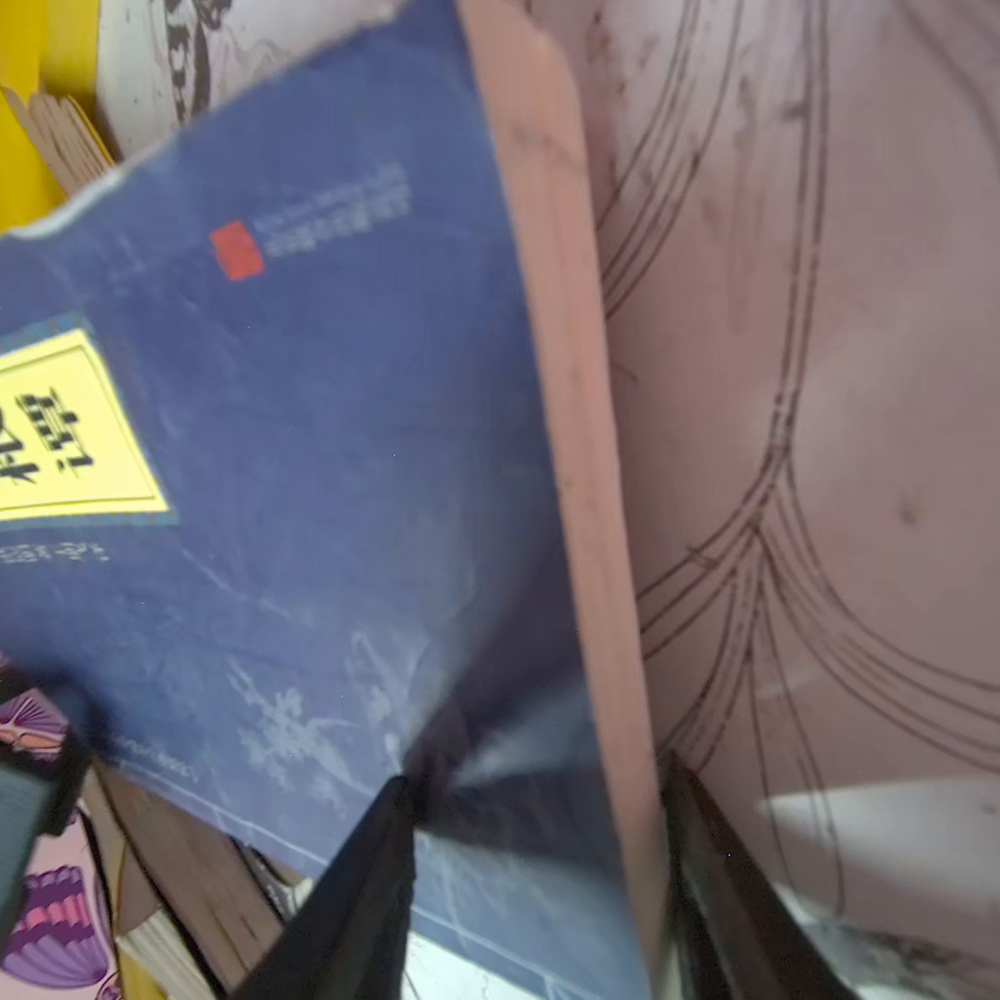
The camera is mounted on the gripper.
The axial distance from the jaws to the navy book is 1.3 cm.
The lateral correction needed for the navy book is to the left.
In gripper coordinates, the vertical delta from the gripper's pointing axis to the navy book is 5.8 cm up.
